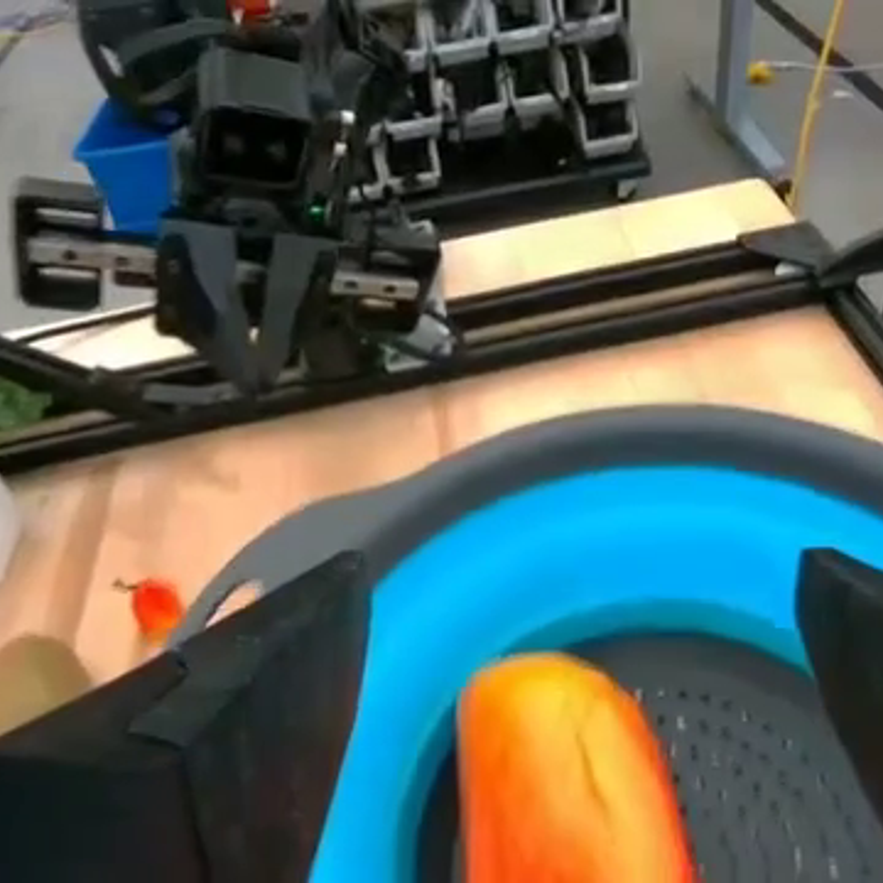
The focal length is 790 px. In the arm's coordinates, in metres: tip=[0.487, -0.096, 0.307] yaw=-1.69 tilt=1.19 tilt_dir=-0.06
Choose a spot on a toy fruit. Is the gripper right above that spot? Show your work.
Toy fruit: at (562, 773)
Spot straight below the gripper: (615, 842)
Gap right in the image: about -0.010 m
Gap up in the image: about 0.016 m
Image right, in the arm's axes = (cos(yaw), sin(yaw)) = (cos(-1.69), sin(-1.69)) = (-0.119, -0.993)
Image up, in the arm's axes = (-sin(yaw), cos(yaw)) = (0.993, -0.119)
Move = gap right * image right + gap up * image up = -0.010 * (-0.119, -0.993) + 0.016 * (0.993, -0.119) = (0.017, 0.008) m
Goal = tip + move = (0.487, -0.096) + (0.017, 0.008) = (0.504, -0.088) m
Length of the move = sqrt(0.017^2 + 0.008^2) = 0.019 m
Lined up (within 0.02 m)? 0.019 < 0.02, so yes
